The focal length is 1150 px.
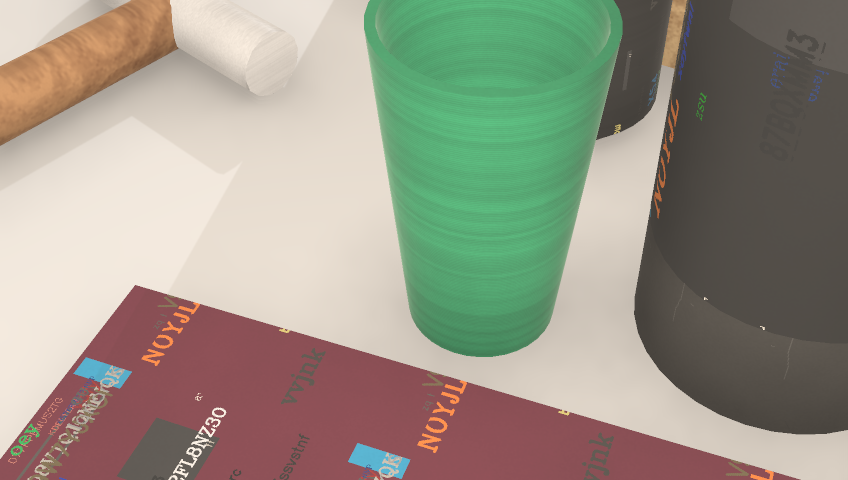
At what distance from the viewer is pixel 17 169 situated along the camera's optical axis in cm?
41.5

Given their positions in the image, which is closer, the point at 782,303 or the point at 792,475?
the point at 782,303

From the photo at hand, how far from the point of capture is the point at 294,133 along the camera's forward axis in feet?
1.41

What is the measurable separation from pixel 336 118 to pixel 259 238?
6.9cm

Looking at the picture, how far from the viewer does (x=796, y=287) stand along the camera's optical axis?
0.29m

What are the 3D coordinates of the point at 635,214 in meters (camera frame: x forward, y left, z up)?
(0.396, -0.073, 0.009)

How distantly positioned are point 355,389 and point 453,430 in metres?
0.03

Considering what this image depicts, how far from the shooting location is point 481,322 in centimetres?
33.7

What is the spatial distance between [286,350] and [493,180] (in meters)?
0.09

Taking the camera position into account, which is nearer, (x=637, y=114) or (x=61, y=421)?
(x=61, y=421)

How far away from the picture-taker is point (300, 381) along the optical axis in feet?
1.07

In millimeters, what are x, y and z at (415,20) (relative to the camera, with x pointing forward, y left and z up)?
(317, 2, 61)

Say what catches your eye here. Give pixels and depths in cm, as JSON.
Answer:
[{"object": "cup", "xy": [488, 153], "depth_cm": 28.4}]

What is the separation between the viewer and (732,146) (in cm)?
27.7

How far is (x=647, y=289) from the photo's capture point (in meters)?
0.34

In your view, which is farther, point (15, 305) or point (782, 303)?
point (15, 305)

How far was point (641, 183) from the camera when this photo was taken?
408 millimetres

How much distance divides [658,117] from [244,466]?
8.51 inches
